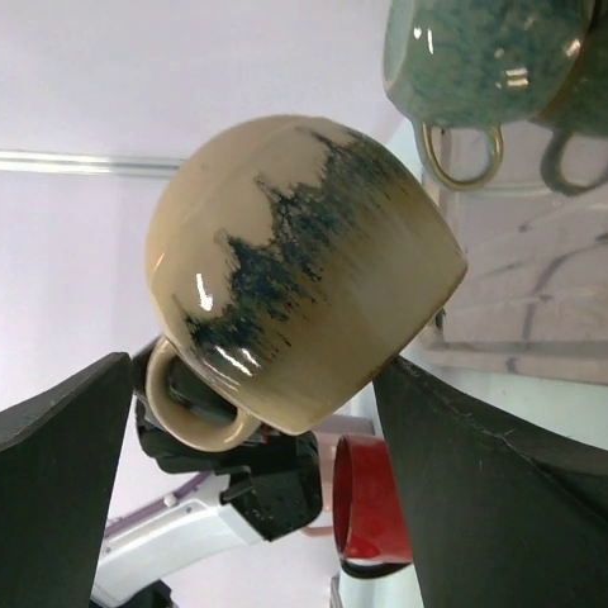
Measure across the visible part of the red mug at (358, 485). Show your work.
Actual size ≈ 8.7 cm
Edge pixels: (347, 436), (377, 562)
Size in pixels = √((377 - 347)² + (562 - 436)²) = 130 px
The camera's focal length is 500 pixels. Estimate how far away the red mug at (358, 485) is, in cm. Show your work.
Distance = focal length × actual size / size in pixels = 500 × 8.7 / 130 = 33.5 cm
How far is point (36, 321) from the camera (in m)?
0.922
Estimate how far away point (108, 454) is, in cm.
12.5
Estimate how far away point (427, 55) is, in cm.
25.3
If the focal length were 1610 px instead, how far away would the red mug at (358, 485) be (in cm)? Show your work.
Distance = focal length × actual size / size in pixels = 1610 × 8.7 / 130 = 107.7 cm
